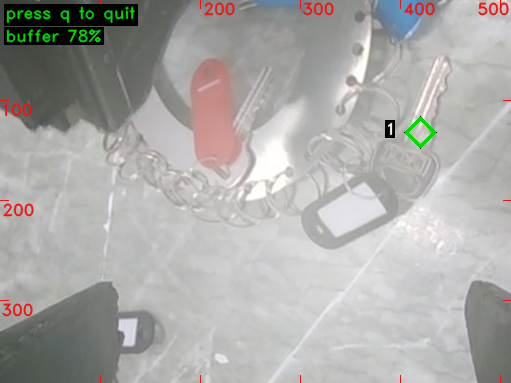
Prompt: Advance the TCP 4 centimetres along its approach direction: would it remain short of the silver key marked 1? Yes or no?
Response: Yes

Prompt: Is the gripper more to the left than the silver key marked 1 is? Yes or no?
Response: Yes

